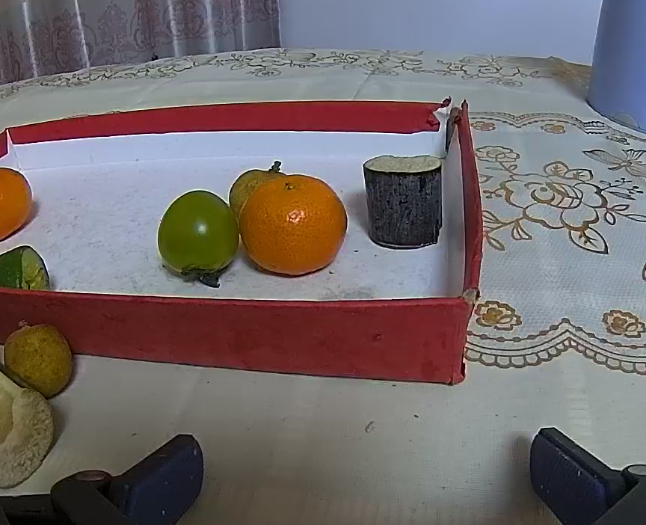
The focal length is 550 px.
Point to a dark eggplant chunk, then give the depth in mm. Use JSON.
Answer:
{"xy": [404, 200], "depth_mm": 232}

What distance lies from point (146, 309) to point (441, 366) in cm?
9.5

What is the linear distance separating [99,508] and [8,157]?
0.358 m

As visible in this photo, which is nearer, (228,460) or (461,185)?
(228,460)

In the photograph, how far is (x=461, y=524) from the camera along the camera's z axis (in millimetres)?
131

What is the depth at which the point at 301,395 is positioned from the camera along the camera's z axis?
0.175m

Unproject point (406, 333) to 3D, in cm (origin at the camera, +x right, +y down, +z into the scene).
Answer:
(2.5, 2.1, 16.4)

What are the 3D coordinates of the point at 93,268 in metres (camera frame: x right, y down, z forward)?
(-0.108, 0.001, 0.247)

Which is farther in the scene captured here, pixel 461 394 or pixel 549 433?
pixel 461 394

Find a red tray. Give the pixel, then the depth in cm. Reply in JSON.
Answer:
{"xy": [194, 327], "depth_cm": 17.4}

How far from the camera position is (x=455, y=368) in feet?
0.559

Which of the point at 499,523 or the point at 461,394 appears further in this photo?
the point at 461,394

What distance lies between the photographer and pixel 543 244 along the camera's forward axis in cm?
24.5

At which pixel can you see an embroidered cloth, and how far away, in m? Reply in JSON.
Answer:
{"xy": [635, 260], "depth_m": 0.229}

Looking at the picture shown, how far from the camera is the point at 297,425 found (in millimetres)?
165

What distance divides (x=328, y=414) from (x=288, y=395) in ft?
0.051

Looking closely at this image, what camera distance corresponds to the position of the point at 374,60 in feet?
1.871

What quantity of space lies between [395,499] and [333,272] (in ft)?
0.359

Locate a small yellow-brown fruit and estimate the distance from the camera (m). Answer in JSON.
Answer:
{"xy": [38, 359], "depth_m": 0.171}

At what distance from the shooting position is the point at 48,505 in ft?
0.264

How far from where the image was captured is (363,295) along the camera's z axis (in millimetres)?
217
